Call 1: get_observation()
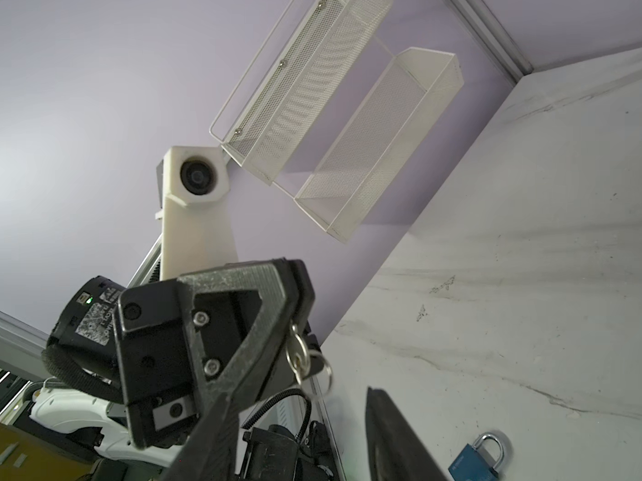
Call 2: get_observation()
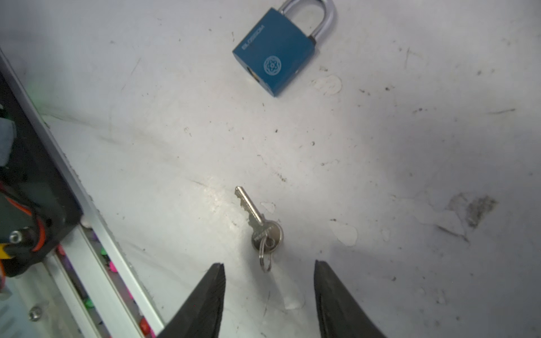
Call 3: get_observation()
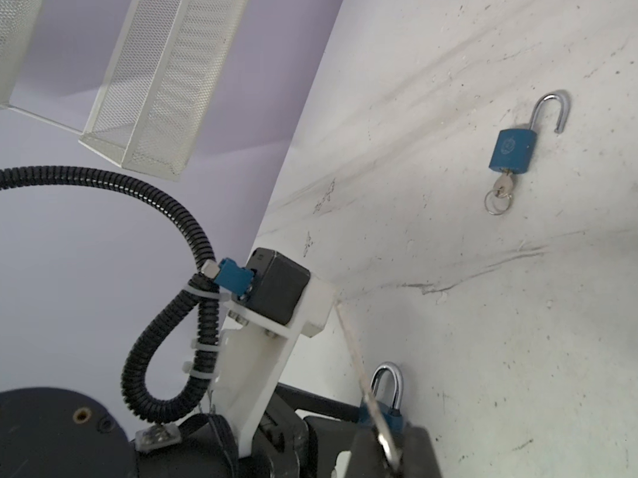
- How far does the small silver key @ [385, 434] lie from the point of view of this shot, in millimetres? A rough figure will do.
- 91 mm
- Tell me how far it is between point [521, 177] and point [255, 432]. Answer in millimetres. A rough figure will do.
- 199 mm
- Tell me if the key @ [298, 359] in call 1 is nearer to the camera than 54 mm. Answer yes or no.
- no
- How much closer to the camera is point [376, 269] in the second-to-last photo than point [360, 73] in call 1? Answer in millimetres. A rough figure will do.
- 484 mm
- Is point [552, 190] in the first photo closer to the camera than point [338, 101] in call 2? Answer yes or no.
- no
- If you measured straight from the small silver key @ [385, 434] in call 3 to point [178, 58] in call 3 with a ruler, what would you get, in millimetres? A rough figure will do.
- 426 mm
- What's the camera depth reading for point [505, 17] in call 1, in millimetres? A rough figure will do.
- 598 mm
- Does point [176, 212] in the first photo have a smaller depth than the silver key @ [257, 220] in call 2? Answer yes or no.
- no
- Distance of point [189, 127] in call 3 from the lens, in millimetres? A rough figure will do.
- 469 mm
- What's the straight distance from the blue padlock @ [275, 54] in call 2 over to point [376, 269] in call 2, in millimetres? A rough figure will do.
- 128 mm
